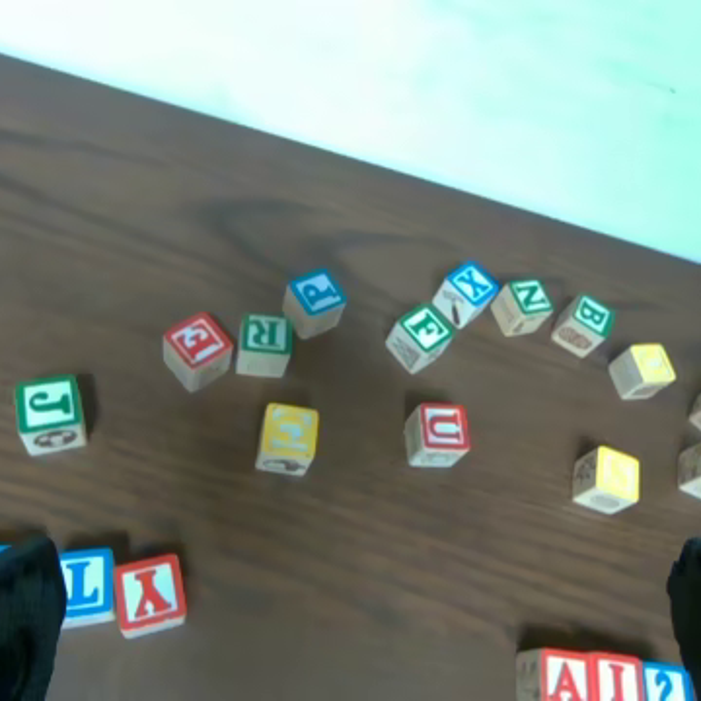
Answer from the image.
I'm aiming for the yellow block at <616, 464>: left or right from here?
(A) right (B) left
(A) right

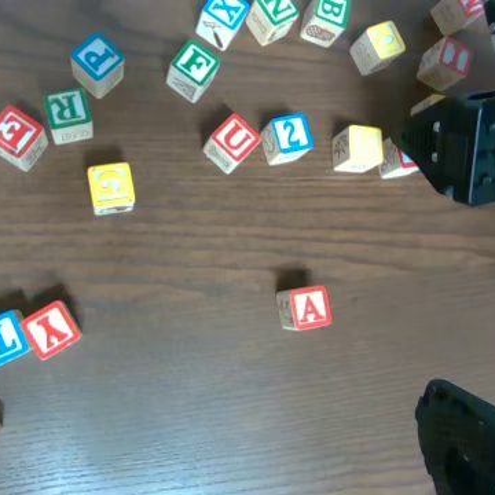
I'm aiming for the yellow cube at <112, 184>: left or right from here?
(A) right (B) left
(B) left

